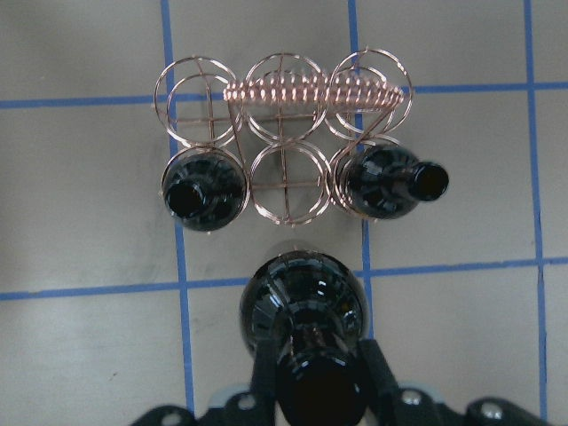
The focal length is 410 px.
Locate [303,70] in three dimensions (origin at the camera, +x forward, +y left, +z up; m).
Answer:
(0.524, -0.019, 0.179)

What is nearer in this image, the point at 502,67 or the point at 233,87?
the point at 233,87

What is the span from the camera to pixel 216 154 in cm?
36.4

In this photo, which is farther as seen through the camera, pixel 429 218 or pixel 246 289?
pixel 429 218

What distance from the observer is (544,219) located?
0.55m

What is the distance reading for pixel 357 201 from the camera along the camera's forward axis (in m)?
0.39

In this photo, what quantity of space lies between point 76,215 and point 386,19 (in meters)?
0.47

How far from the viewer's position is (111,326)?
518 mm

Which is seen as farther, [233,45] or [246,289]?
[233,45]

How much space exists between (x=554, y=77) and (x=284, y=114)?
36.7 centimetres

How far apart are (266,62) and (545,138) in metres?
0.39

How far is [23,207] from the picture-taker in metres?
0.51

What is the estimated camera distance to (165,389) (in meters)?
0.53

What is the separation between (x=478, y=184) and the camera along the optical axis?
545 mm

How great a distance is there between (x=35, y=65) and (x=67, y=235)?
213 millimetres

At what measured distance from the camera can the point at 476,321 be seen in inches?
21.70

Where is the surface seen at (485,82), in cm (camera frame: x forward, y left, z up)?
(54.1, -26.0, 17.0)

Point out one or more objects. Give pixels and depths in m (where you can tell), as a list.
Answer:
- copper wire basket (281, 93)
- black wine bottle (302, 307): 0.192 m
